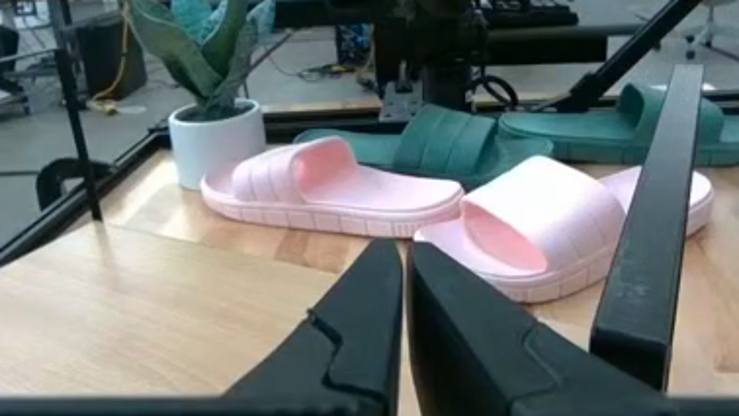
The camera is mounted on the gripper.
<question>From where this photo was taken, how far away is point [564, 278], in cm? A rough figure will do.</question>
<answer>42 centimeters or so.</answer>
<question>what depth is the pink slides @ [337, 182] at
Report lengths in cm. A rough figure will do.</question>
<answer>Close to 59 centimeters.</answer>
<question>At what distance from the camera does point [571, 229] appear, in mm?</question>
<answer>Somewhere near 423 millimeters.</answer>
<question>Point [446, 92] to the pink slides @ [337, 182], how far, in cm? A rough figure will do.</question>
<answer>Best guess: 21 centimeters.</answer>
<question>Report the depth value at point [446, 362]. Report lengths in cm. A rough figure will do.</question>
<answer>Point [446, 362] sits about 8 centimeters away.</answer>
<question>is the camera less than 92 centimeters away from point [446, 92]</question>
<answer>Yes.</answer>
